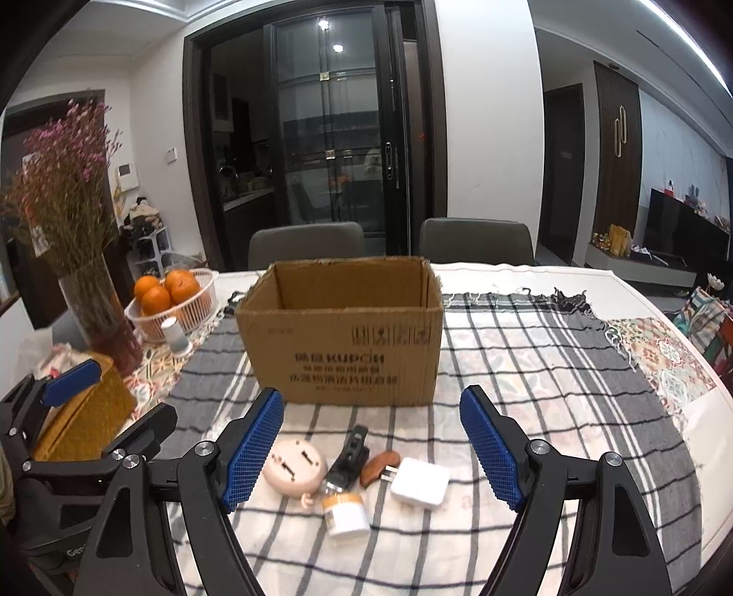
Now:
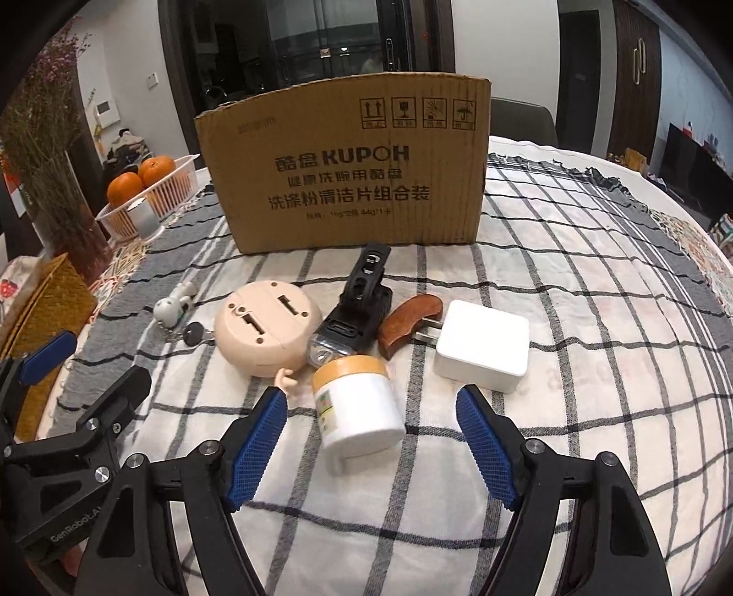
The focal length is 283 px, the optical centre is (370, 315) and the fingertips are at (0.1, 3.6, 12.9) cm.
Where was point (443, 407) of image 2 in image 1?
[394, 517]
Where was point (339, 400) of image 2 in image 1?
[336, 514]
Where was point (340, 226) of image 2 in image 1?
[338, 394]
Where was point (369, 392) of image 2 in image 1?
[352, 511]
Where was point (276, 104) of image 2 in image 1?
[295, 322]
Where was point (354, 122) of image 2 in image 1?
[348, 339]
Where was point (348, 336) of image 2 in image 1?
[342, 480]
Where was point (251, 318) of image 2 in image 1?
[286, 465]
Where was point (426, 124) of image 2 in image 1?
[396, 342]
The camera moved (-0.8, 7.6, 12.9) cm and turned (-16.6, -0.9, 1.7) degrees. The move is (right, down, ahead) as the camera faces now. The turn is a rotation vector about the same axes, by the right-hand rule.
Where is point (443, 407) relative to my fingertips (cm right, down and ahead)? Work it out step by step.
Same point in image 1: (394, 517)
Lens distortion: too large to triangulate
Depth ≈ 15.0 cm
Right of the camera ≈ 4.1 cm
Down from the camera ≈ 5.2 cm
Offset = (right, down, depth) - fingertips = (4.1, 5.2, 15.0) - (0.1, 3.6, 12.9) = (4.0, 1.6, 2.1) cm
Would closing now pinch that exact spot? no
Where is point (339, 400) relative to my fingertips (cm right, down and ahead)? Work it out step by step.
Same point in image 1: (336, 514)
Lens distortion: too large to triangulate
Depth ≈ 12.0 cm
Right of the camera = (x - centre x) * depth / focal length = (339 - 370) * 12.0 / 283 = -1.3 cm
Down from the camera = (y - centre y) * depth / focal length = (400 - 315) * 12.0 / 283 = 3.6 cm
Offset = (right, down, depth) - fingertips = (-1.3, 3.6, 12.0) - (0.1, 3.6, 12.9) = (-1.4, 0.0, -0.9) cm
Would closing now pinch that exact spot? yes
